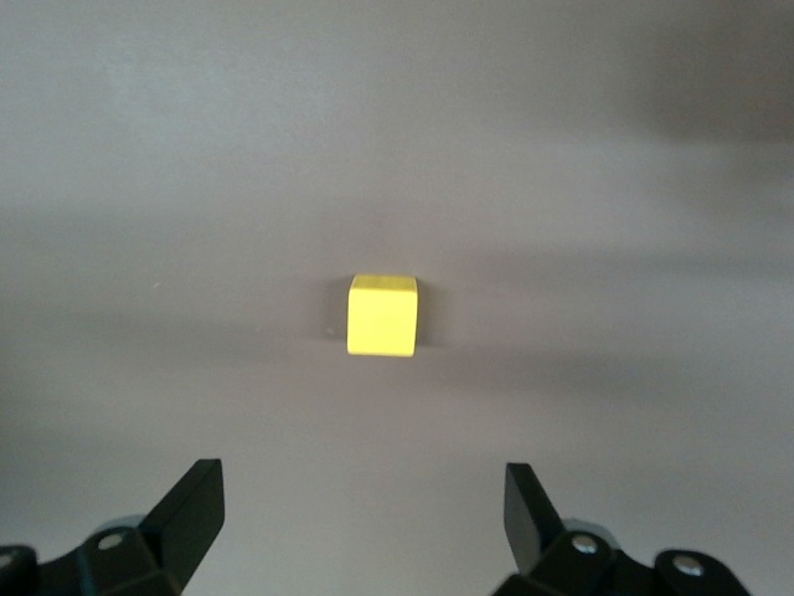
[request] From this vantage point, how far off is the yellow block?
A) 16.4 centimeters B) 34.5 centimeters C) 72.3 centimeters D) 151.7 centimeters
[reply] B
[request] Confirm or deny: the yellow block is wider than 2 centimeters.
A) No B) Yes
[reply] B
